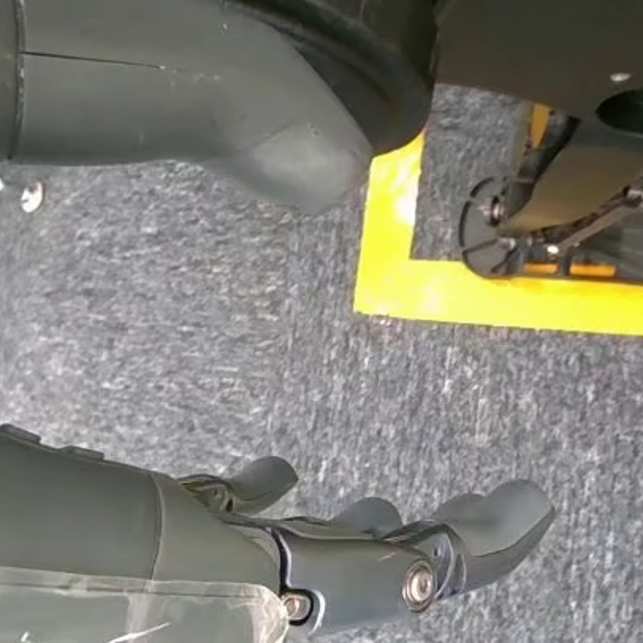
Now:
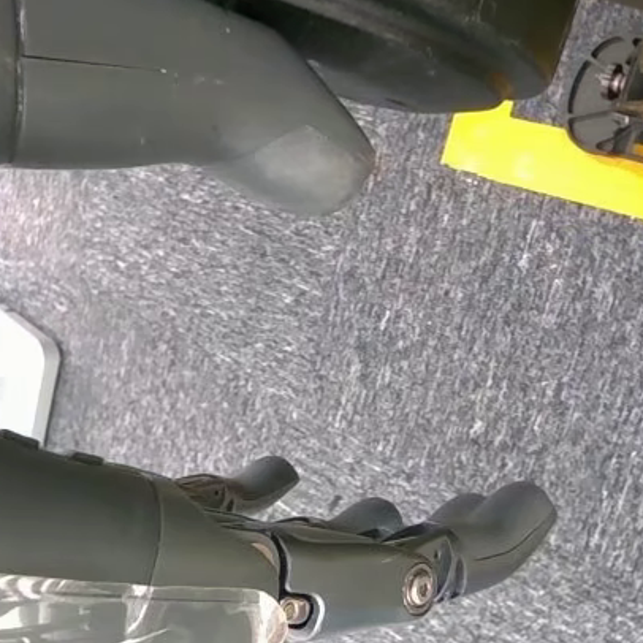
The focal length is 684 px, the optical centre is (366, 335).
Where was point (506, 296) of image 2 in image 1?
[436, 425]
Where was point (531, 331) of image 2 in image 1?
[467, 453]
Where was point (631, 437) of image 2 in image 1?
[584, 540]
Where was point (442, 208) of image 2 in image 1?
[362, 352]
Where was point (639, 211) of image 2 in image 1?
[541, 322]
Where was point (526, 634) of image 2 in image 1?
out of view
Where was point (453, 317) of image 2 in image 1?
[389, 455]
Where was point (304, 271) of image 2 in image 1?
[235, 437]
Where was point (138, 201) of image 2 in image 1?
[57, 398]
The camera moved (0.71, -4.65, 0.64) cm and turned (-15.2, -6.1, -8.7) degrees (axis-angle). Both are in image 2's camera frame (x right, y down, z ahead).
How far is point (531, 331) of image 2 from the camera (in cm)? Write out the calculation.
In image 1: (467, 453)
Lens distortion: small
Without the rotation = (467, 453) rotated by (15.2, 6.1, 8.7) degrees = (536, 291)
Shift in y = 291 - 331 = -40 px
Pixels from centre = 291 - 335 = -44 px
Depth = (focal length * move down - pixels from centre * move ahead) / shift = (684 * (-4.65) - (-44) * 0.64) / (-40) = (-3180.6 - (-28.16)) / (-40) = -3152.44 / (-40) = 78.8 cm
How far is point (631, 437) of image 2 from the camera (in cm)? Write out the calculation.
In image 1: (584, 540)
Lens distortion: small
Without the rotation = (584, 540) rotated by (15.2, 6.1, 8.7) degrees = (634, 393)
Shift in y = 393 - 437 = -44 px
Pixels from centre = 393 - 335 = 58 px
Depth = (focal length * move down - pixels from centre * move ahead) / shift = (684 * (-4.65) - 58 * 0.64) / (-44) = (-3180.6 - 37.12) / (-44) = -3217.72 / (-44) = 73.1 cm
